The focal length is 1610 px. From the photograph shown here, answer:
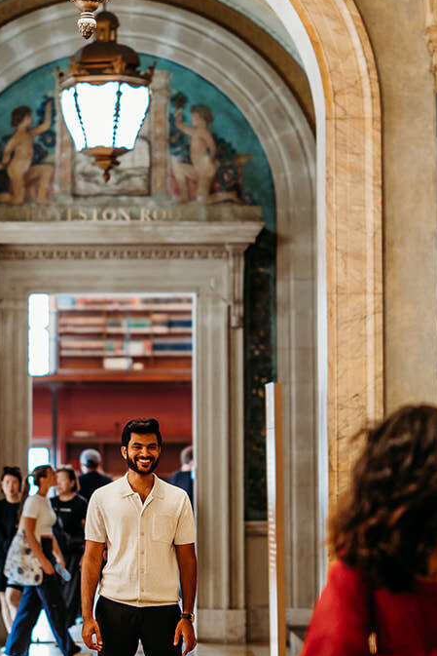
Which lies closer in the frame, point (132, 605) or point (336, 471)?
point (132, 605)

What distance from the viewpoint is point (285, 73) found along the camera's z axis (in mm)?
15188

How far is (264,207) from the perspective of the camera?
50.3ft

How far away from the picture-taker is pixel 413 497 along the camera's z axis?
10.7 feet

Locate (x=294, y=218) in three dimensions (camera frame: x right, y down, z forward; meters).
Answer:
(0.71, -1.02, 15.15)

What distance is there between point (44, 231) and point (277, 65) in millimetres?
2701

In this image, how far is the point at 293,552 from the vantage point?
14693mm

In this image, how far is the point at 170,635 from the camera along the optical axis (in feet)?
22.2

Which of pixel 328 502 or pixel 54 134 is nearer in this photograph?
pixel 328 502

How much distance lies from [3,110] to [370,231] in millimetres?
5720

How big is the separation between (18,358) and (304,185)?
312cm

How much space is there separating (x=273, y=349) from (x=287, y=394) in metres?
0.48

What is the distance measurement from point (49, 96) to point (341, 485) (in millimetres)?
6310

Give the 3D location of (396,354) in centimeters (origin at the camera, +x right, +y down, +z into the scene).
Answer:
(116, 17, 1055)

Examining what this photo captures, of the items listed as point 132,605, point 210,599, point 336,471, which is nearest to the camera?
point 132,605

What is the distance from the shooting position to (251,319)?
15.1 m

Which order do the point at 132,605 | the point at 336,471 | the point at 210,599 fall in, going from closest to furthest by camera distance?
the point at 132,605 < the point at 336,471 < the point at 210,599

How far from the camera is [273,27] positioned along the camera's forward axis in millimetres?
14932

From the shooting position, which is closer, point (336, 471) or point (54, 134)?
point (336, 471)

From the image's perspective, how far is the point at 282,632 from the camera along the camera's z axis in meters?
10.3

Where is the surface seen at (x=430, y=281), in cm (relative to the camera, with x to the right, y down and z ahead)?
(139, -31, 1059)

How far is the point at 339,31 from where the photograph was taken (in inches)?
422

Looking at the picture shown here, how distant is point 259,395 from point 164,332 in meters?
10.4
